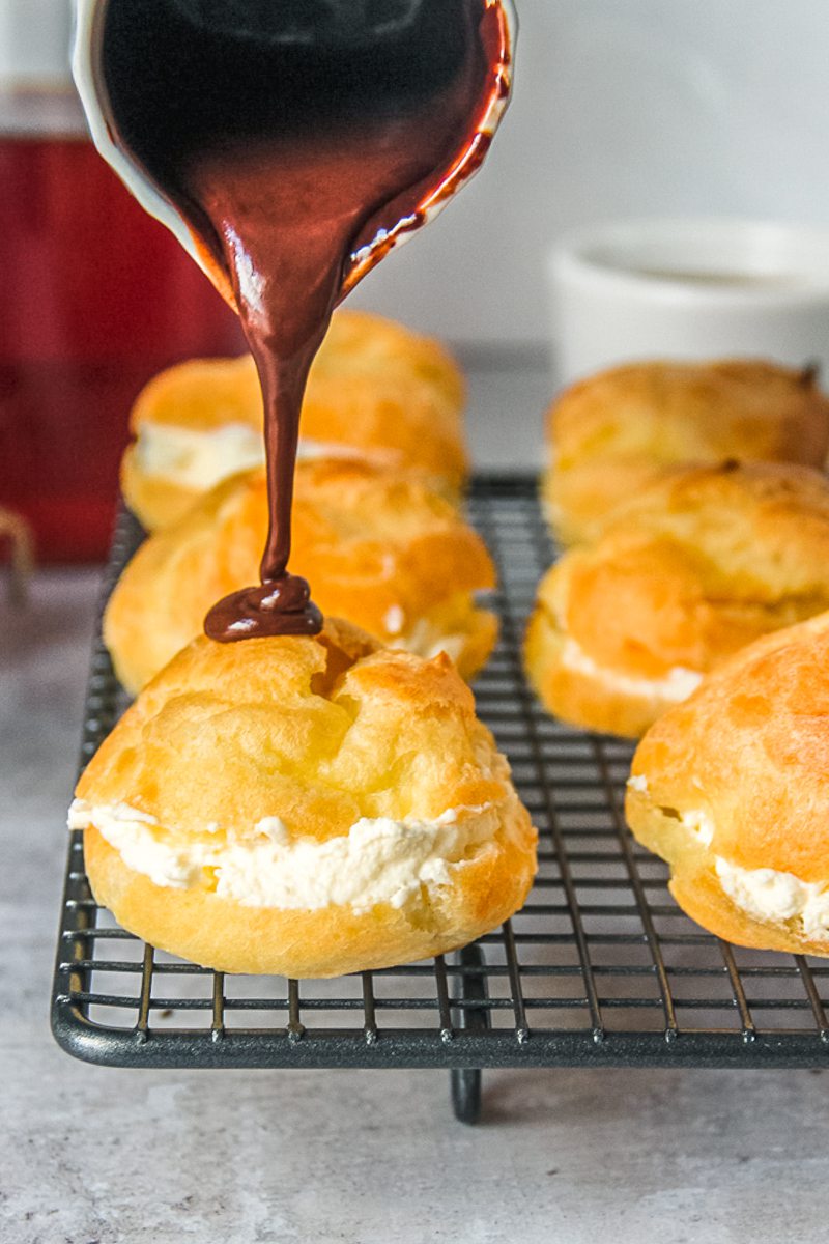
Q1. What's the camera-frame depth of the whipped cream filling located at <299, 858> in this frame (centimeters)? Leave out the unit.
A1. 40.5

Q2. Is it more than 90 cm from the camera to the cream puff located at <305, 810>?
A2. no

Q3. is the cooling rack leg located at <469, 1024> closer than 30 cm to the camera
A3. no

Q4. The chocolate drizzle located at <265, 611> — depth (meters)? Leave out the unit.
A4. 0.437

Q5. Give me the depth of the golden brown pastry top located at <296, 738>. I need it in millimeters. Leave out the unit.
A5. 417

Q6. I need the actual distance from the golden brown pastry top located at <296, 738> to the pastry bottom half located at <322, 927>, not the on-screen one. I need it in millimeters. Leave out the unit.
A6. 33

